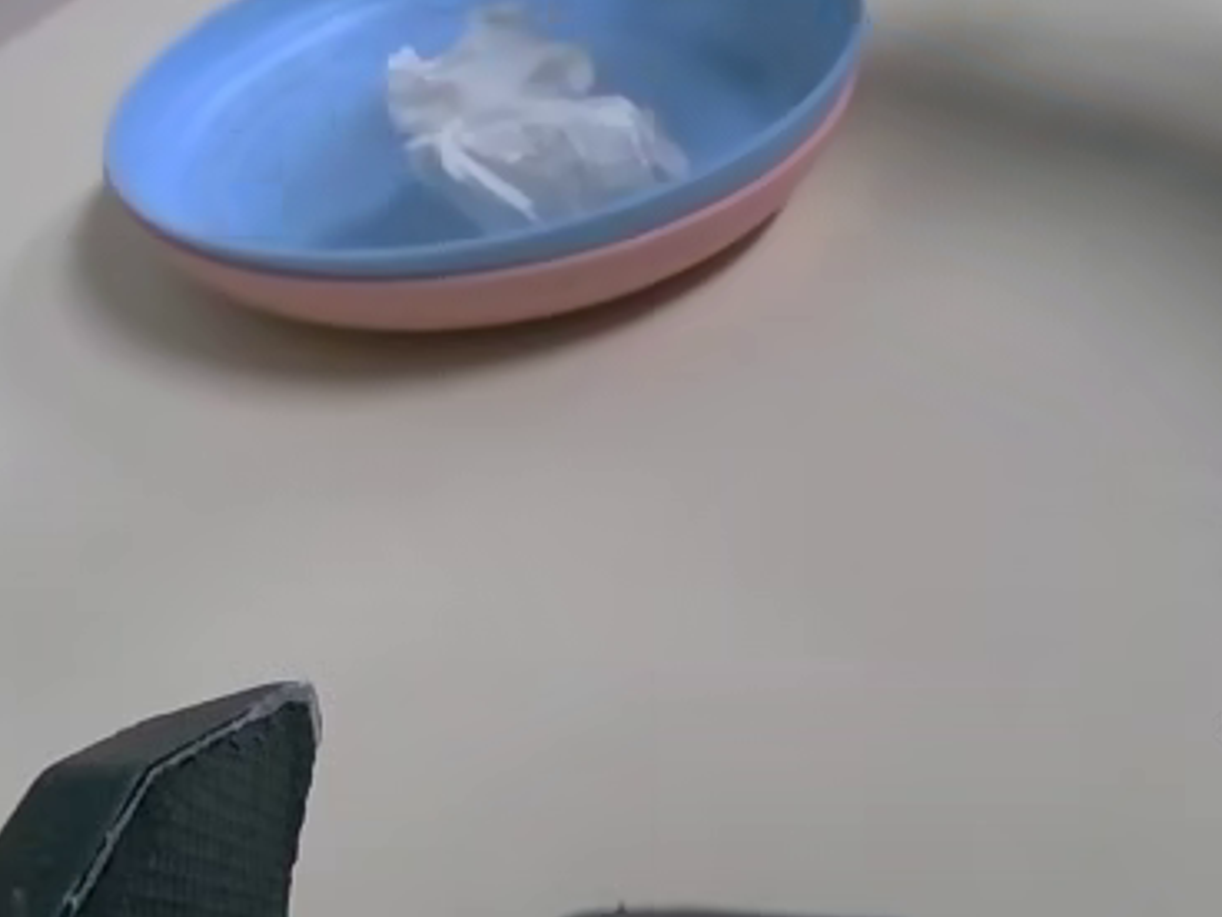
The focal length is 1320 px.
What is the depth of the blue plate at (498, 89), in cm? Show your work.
Actual size ~ 19.1 cm
Edges: (107, 159), (860, 26)
Apparent size = sqrt((860 - 107)**2 + (159 - 26)**2) = 765 px
Distance from the camera = focal length * actual size / apparent size = 1320 * 19.1 / 765 = 33.0 cm
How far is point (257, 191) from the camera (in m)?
0.343
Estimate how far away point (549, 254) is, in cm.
27.6
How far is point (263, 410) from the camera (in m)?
0.291
